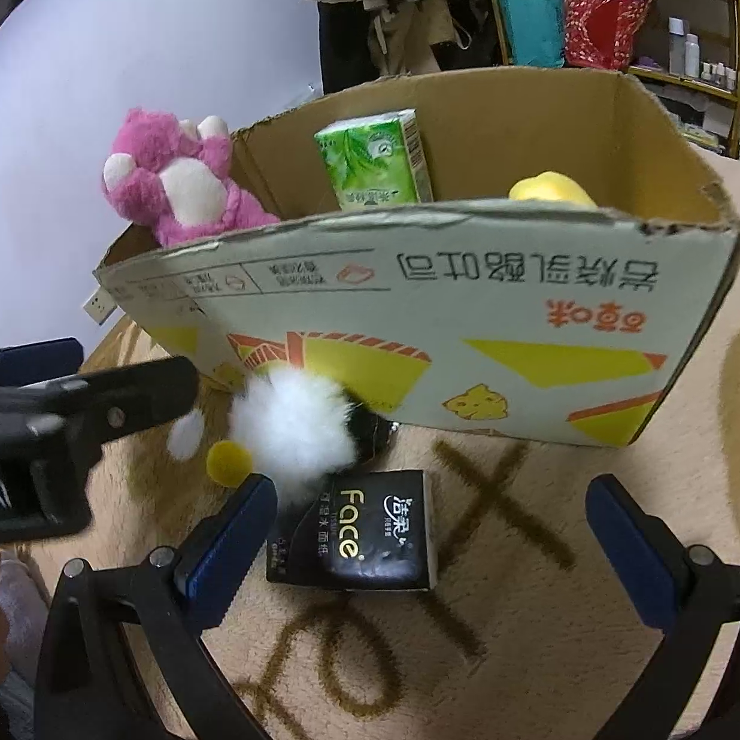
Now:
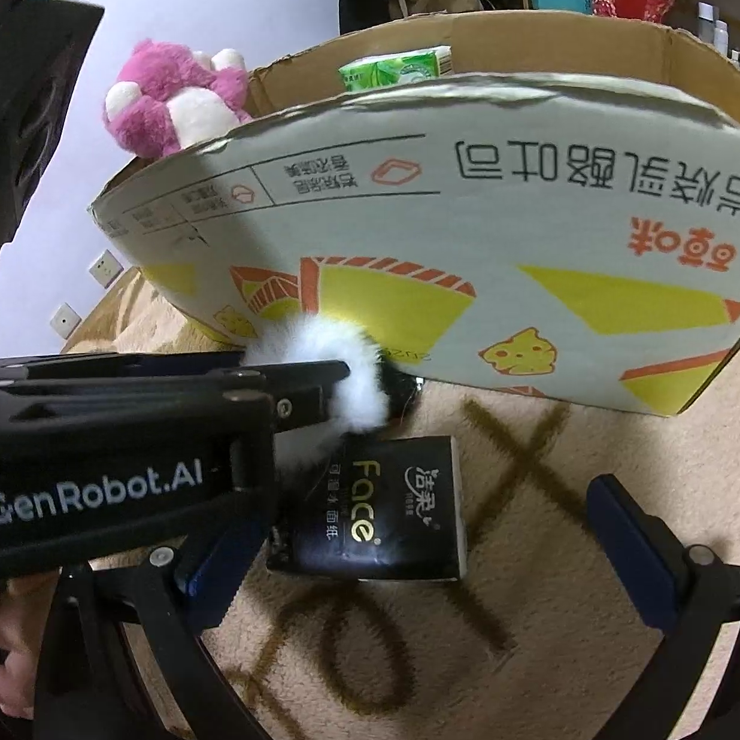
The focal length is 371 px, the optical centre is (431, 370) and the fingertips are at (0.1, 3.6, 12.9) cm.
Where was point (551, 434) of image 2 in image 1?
[511, 469]
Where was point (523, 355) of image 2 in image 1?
[479, 404]
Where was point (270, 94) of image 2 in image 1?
[255, 155]
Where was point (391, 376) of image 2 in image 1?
[371, 422]
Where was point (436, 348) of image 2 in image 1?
[405, 400]
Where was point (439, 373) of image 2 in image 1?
[412, 419]
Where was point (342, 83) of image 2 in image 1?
[318, 148]
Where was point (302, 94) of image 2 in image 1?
[284, 155]
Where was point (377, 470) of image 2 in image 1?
[361, 498]
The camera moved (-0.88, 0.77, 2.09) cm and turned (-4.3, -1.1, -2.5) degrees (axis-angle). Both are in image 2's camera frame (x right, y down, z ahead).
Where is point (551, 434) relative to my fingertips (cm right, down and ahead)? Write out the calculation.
Same point in image 1: (511, 469)
Lens distortion: small
Without the rotation = (511, 469) rotated by (4.3, 1.1, 2.5) degrees = (513, 444)
Shift in x = 513 - 551 = -38 px
Pixels from centre = 513 - 431 = 82 px
Depth = (focal length * move right - pixels from centre * move ahead) / shift = (371 * (-0.88) - 82 * 2.09) / (-38) = (-326.48 - 171.38) / (-38) = -497.86 / (-38) = 13.1 cm
Right of the camera ≈ 4.4 cm
Down from the camera ≈ 2.4 cm
Offset = (right, down, depth) - fingertips = (4.4, 2.4, 13.1) - (0.1, 3.6, 12.9) = (4.3, -1.2, 0.2) cm
Would the fingertips close on that exact spot? maybe
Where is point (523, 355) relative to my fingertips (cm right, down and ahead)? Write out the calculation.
Same point in image 1: (479, 404)
Lens distortion: small
Without the rotation = (479, 404) rotated by (4.3, 1.1, 2.5) degrees = (485, 378)
Shift in x = 485 - 523 = -38 px
Pixels from centre = 485 - 431 = 54 px
Depth = (focal length * move right - pixels from centre * move ahead) / shift = (371 * (-0.88) - 54 * 2.09) / (-38) = (-326.48 - 112.86) / (-38) = -439.34 / (-38) = 11.6 cm
Right of the camera = (x - centre x) * depth / focal length = (523 - 431) * 11.6 / 371 = 2.9 cm
Down from the camera = (y - centre y) * depth / focal length = (355 - 370) * 11.6 / 371 = -0.5 cm
Offset = (right, down, depth) - fingertips = (2.9, -0.5, 11.6) - (0.1, 3.6, 12.9) = (2.8, -4.1, -1.3) cm
Would the fingertips close on that exact spot? no
